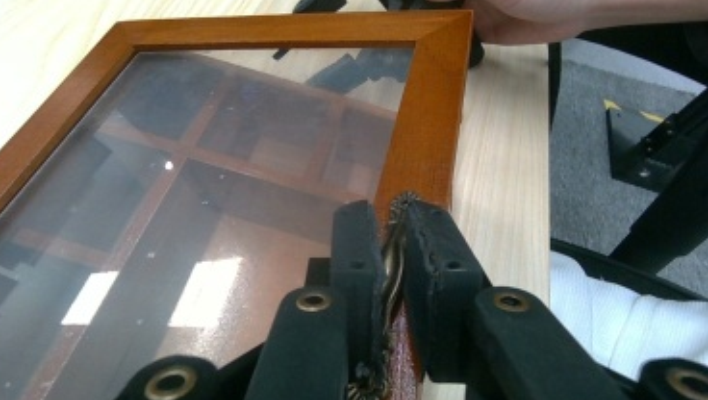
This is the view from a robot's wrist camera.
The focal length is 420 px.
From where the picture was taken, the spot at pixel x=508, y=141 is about 12.6 in away.
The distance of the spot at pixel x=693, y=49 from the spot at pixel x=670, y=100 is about 57.7 in.
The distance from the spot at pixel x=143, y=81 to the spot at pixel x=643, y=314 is 15.2 in.
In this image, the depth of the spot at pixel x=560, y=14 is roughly 11.0 in.
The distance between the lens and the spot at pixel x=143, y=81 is 9.2 in.
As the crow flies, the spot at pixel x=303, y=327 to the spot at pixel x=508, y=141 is 11.5 in.
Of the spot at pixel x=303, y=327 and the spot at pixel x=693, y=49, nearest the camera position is the spot at pixel x=303, y=327.
